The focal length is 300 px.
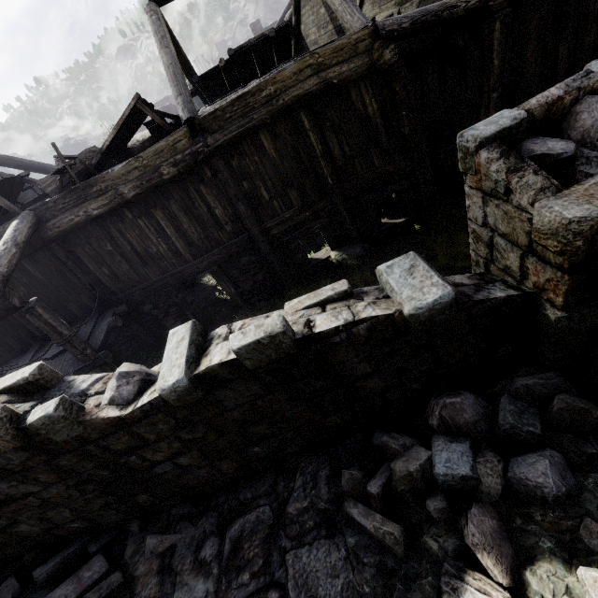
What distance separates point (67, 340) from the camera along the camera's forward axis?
22.5ft

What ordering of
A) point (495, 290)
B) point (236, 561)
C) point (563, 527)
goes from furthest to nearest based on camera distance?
point (236, 561) → point (495, 290) → point (563, 527)

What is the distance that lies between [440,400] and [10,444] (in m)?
4.38

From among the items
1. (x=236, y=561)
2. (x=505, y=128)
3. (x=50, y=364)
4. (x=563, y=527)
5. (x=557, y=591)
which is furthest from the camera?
(x=50, y=364)

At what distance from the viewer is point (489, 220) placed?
120 inches

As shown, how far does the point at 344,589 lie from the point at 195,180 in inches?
320

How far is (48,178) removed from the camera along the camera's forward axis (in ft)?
25.6

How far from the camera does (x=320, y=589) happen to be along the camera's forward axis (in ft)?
10.1

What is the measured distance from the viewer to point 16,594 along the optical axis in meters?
3.99

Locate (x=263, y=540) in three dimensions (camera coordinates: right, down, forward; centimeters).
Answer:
(-42, 292, 362)

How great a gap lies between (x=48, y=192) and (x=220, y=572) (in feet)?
30.3

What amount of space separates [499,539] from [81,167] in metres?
10.9

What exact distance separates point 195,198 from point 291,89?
3488 mm

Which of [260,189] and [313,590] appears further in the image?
[260,189]

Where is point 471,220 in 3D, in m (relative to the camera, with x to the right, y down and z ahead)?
(1.95, -0.88, 3.38)

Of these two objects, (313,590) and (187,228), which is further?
(187,228)

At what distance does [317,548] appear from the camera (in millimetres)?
3322

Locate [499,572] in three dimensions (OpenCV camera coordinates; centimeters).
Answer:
(149, 203, 222)

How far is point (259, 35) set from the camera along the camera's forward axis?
11.7 metres

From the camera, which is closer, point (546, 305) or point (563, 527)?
point (563, 527)

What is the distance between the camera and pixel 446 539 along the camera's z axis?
2.70 meters

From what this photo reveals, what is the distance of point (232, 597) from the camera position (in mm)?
3357

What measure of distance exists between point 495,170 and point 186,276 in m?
8.06
